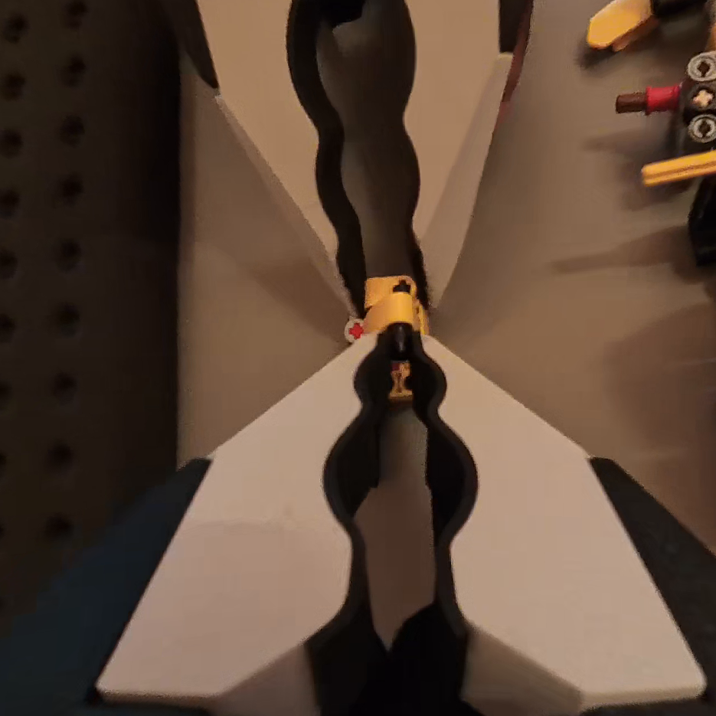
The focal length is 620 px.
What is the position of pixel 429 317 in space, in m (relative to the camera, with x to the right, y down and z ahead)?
(0.023, -0.011, 0.188)

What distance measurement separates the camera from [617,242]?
0.18 meters

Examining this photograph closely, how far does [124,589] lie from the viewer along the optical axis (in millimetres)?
76

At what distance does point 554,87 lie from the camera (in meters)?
0.19

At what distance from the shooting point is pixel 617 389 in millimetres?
167

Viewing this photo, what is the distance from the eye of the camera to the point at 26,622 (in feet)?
0.24

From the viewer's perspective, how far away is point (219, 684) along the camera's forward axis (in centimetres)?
6.3

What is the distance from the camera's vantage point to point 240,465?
9.5 cm

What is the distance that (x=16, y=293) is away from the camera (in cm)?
20.9

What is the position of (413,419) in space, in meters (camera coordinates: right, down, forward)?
(0.018, 0.019, 0.183)

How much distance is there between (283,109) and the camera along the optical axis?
15.0 cm
